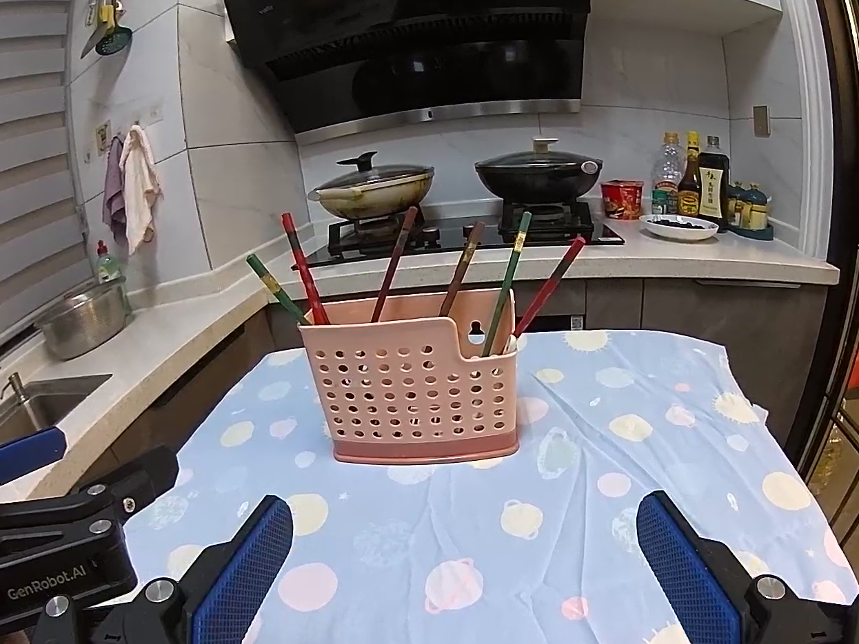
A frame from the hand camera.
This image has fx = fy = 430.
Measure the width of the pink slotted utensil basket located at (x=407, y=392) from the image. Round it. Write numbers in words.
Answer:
Eighteen centimetres.
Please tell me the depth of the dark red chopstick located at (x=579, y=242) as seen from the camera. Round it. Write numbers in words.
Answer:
Thirty centimetres.
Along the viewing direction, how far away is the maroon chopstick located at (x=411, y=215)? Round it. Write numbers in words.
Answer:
Thirty-five centimetres.
